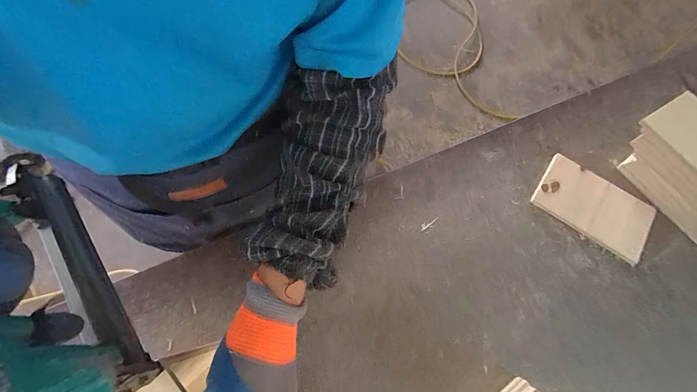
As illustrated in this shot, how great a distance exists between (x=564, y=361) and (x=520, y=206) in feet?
0.795

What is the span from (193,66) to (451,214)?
0.440 meters

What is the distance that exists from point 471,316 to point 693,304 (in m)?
0.387

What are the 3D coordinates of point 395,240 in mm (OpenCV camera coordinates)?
(78, 74, 517)

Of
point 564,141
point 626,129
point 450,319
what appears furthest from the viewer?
point 564,141

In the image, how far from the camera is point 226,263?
0.495 meters

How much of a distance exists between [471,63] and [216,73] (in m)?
1.674

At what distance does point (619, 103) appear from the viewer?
0.602 m

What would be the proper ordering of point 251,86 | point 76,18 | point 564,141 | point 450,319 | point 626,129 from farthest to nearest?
point 564,141 > point 626,129 > point 450,319 > point 251,86 > point 76,18

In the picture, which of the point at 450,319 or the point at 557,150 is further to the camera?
the point at 557,150

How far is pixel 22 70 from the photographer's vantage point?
19.9cm

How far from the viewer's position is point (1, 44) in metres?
0.184

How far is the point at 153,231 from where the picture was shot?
0.501 meters

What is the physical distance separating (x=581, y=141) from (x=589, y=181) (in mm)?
98

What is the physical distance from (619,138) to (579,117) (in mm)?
95

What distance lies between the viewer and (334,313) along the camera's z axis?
0.468m

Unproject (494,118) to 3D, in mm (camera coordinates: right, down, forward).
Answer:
(703, -373, 1506)

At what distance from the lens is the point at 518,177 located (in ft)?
1.863

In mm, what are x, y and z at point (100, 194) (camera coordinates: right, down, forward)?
(-296, -2, 373)

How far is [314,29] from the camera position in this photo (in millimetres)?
255

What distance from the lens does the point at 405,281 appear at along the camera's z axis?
490 mm

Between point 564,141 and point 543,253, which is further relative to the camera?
point 564,141
